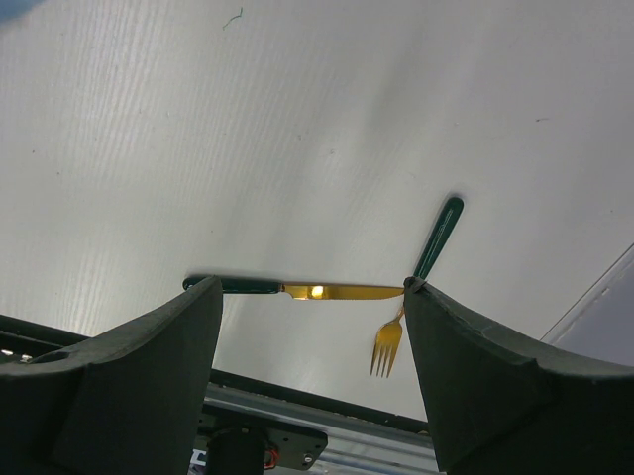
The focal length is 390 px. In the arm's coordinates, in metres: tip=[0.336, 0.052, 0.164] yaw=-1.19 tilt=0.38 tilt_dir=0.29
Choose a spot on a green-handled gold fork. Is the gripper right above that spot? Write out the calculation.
Green-handled gold fork: at (388, 335)
Going straight down, the gripper lands at: (305, 159)
Error right in the image ≈ 0.079 m
Error up in the image ≈ -0.176 m
Image right, in the arm's axes = (cos(yaw), sin(yaw)) = (cos(-1.19), sin(-1.19)) = (0.372, -0.928)
Image up, in the arm's axes = (-sin(yaw), cos(yaw)) = (0.928, 0.372)
Move = error right × image right + error up × image up = 0.079 × (0.372, -0.928) + (-0.176) × (0.928, 0.372) = (-0.134, -0.139) m
Target = tip + move = (0.336, 0.052) + (-0.134, -0.139) = (0.202, -0.087) m
Length of the move = √((-0.134)² + (-0.139)²) = 0.193 m
Lined up (within 0.02 m)? 0.193 ≥ 0.02, so no
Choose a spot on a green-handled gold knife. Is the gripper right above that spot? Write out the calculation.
Green-handled gold knife: at (300, 291)
Going straight down, the gripper lands at: (305, 159)
Error right in the image ≈ -0.005 m
Error up in the image ≈ -0.120 m
Image right, in the arm's axes = (cos(yaw), sin(yaw)) = (cos(-1.19), sin(-1.19)) = (0.372, -0.928)
Image up, in the arm's axes = (-sin(yaw), cos(yaw)) = (0.928, 0.372)
Move = error right × image right + error up × image up = -0.005 × (0.372, -0.928) + (-0.120) × (0.928, 0.372) = (-0.113, -0.040) m
Target = tip + move = (0.336, 0.052) + (-0.113, -0.040) = (0.223, 0.012) m
Length of the move = √((-0.113)² + (-0.040)²) = 0.120 m
Lined up (within 0.02 m)? 0.120 ≥ 0.02, so no
